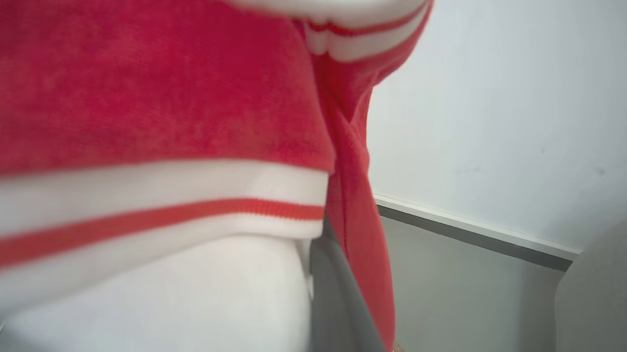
the surface at (436, 200)/the surface at (457, 135) closer to camera = surface at (457, 135)
the surface at (515, 117)/the surface at (396, 117) closer to camera = surface at (515, 117)
the surface at (436, 200) / the surface at (515, 117) distance (inches) = 9.2
lens-to-surface at (406, 98) distance (inches) = 20.2
the surface at (489, 313) observed depth (inches) = 18.5
